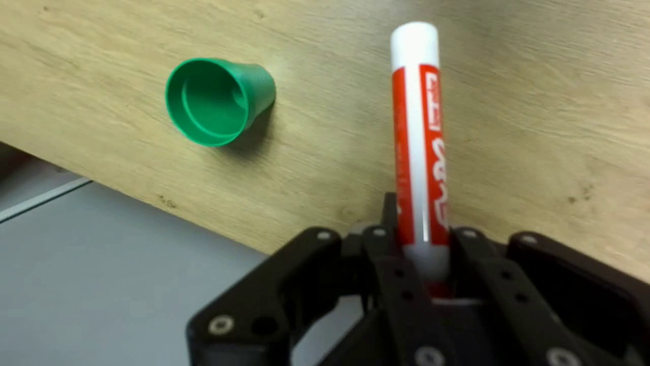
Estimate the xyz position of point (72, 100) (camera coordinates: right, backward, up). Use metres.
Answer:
(-0.305, -0.445, 0.100)

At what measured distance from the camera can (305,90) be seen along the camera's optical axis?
39.4cm

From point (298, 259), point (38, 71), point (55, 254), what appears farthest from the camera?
point (55, 254)

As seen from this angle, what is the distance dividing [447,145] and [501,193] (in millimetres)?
79

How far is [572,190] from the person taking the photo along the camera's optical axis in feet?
1.251

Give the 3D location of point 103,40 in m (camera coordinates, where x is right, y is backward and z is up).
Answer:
(-0.250, -0.416, 0.160)

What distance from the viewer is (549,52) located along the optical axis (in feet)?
1.128

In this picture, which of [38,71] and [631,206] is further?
[38,71]

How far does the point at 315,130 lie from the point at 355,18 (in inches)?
4.70

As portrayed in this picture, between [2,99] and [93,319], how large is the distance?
0.393m

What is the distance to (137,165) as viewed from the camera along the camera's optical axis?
0.460 meters

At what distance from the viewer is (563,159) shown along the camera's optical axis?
0.373 meters

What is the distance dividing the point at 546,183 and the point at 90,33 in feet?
1.702

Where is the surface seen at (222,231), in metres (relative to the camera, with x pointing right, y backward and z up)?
(-0.133, -0.472, -0.059)

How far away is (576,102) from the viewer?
0.353m

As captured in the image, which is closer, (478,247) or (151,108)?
(478,247)

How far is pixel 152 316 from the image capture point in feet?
2.280

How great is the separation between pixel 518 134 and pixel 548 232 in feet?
0.377

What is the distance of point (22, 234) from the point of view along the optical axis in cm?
80.7

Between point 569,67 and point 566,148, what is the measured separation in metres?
0.077

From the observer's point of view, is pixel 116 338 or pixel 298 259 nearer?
pixel 298 259

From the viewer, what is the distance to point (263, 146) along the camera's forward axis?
1.391ft

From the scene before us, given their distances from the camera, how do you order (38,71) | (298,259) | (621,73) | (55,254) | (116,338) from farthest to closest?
(55,254)
(116,338)
(38,71)
(621,73)
(298,259)
